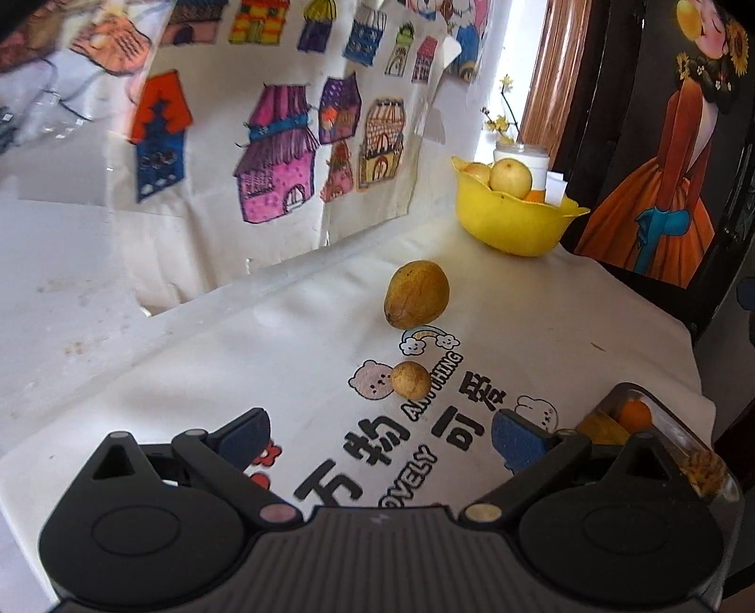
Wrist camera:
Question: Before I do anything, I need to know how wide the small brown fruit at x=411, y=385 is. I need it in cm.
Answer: 3.0

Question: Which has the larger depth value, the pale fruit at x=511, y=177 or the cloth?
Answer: pale fruit

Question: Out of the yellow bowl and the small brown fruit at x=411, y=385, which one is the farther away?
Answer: yellow bowl

